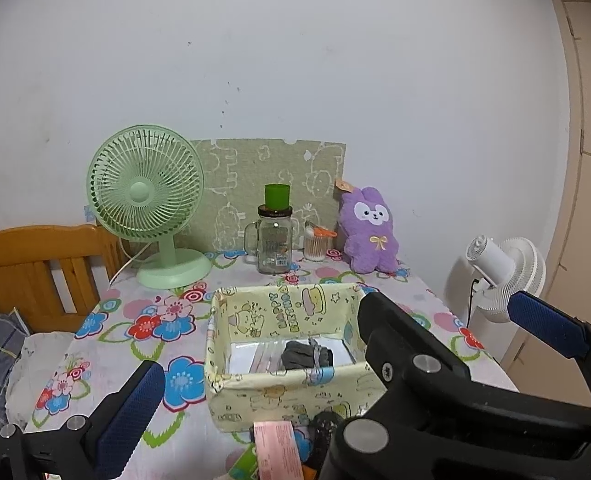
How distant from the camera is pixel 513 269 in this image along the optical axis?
66.4 cm

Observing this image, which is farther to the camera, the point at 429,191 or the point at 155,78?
the point at 429,191

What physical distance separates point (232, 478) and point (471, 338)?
447mm

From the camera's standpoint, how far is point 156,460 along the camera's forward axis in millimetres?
197

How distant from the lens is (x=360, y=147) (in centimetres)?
68.4

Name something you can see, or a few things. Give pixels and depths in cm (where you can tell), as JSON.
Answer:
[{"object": "cotton-swab jar", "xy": [317, 242], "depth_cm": 65.8}, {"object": "purple plush bunny", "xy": [370, 233], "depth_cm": 62.8}, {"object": "yellow cartoon-print fabric basket", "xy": [232, 324], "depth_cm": 35.8}, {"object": "wooden headboard", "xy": [30, 274]}, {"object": "glass jar mug", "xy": [273, 246]}, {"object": "green desk fan", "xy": [147, 210], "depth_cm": 42.6}]

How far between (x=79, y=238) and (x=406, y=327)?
77.7 centimetres

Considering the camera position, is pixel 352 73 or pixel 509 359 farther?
pixel 509 359

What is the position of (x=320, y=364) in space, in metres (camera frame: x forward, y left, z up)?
(0.302, -0.030, -0.141)

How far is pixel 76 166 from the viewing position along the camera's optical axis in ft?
1.809

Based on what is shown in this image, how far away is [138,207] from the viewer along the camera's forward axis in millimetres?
419

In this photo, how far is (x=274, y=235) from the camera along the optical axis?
56.9 centimetres

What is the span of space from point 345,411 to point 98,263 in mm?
720

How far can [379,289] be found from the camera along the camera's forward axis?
1.845ft

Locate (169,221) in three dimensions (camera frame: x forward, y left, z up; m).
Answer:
(0.459, 0.218, 0.037)

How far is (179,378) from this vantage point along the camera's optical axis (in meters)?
0.311

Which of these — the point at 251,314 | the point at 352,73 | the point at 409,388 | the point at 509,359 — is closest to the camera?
the point at 409,388

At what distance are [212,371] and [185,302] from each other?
0.296m
